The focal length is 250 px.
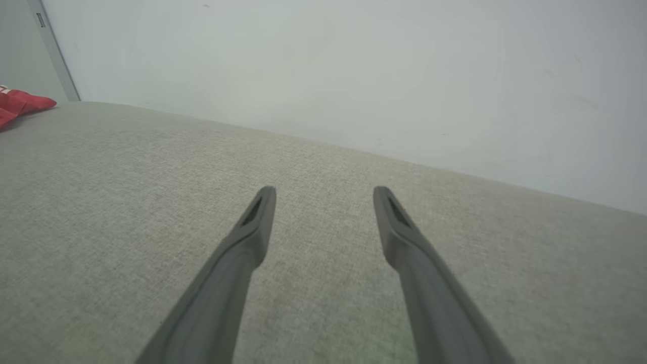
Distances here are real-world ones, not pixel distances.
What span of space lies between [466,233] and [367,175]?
3.77 inches

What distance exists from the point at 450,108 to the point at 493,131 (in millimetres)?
77

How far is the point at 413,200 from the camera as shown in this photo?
7.76 inches

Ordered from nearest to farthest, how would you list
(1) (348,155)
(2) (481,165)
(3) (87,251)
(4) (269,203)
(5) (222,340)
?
(5) (222,340) → (4) (269,203) → (3) (87,251) → (1) (348,155) → (2) (481,165)

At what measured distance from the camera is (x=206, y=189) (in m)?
0.193

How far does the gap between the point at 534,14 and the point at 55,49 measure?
1162 millimetres

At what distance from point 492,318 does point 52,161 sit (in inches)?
14.36

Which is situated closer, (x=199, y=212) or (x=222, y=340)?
(x=222, y=340)

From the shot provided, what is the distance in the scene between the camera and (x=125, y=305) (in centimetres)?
11.1

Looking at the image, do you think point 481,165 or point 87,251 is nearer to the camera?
point 87,251

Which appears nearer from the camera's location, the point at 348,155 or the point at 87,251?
the point at 87,251

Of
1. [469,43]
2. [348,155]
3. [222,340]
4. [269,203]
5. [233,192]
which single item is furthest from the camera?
[469,43]

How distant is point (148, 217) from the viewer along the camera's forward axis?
0.161 m

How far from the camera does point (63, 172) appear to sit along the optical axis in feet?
0.675

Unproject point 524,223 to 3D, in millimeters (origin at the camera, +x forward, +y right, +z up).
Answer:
(182, 153, -34)

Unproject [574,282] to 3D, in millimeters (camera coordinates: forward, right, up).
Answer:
(135, 146, -60)

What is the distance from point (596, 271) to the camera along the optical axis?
0.471 feet

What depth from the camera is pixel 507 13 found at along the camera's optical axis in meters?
0.320

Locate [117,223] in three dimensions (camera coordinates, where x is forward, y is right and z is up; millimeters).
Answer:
(155, -133, -28)

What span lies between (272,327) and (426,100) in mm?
411

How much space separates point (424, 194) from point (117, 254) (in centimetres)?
21.7

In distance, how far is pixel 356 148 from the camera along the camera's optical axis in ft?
1.640

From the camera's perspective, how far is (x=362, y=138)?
0.485 m
